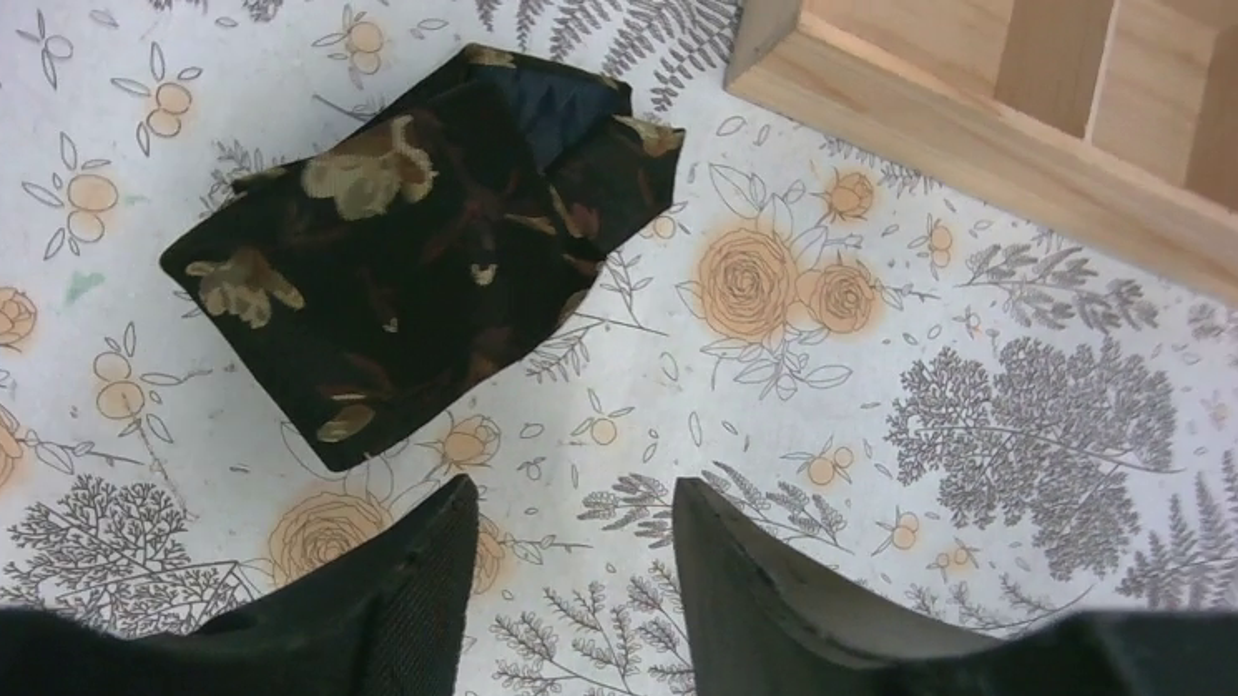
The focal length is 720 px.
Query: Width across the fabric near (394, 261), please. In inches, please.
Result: 2.6 in
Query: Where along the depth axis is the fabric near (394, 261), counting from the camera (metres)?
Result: 0.171 m
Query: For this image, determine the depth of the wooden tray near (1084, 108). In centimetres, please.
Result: 24.4 cm
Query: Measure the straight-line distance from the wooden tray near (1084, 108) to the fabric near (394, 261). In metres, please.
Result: 0.239 m
